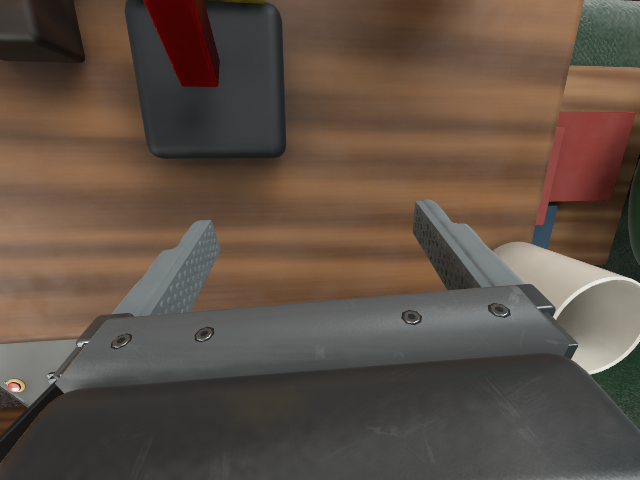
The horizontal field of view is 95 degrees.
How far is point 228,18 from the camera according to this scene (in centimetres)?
18.7

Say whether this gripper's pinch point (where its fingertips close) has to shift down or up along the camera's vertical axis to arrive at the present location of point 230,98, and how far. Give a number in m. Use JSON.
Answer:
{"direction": "up", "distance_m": 0.089}

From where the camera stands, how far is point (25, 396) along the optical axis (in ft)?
2.86

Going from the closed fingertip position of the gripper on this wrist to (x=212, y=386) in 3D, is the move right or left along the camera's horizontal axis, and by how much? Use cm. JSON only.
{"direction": "left", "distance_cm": 1.8}

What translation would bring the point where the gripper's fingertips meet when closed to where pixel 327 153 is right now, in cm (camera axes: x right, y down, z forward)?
(1.0, -7.1, 10.2)

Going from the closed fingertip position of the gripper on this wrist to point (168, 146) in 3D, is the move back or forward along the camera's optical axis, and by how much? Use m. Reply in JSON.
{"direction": "forward", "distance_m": 0.041}

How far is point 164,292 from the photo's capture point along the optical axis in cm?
10.9

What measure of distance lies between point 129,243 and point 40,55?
14.9cm

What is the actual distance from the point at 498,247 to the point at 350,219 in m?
0.16

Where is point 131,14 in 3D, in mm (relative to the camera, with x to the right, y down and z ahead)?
(-117, -140, 181)

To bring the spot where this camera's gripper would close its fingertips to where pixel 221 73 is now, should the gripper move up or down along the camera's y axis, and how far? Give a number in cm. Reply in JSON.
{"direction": "up", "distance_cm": 10.4}

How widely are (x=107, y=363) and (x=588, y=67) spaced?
868mm

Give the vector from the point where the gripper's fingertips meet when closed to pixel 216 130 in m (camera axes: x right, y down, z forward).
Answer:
(-0.069, -0.069, 0.041)

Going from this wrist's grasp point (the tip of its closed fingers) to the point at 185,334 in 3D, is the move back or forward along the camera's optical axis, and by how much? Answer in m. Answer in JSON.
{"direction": "back", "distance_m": 0.092}

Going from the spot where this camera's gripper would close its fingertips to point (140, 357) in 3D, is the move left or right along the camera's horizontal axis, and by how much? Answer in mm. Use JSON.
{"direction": "left", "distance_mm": 38}

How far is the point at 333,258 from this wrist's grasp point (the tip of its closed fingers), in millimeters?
136

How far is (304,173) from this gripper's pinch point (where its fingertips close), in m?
0.12

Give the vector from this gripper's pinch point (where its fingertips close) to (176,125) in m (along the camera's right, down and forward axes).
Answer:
(-0.096, -0.071, 0.038)

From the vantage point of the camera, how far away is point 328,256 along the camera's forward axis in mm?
295

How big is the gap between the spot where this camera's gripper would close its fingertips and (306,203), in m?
0.12
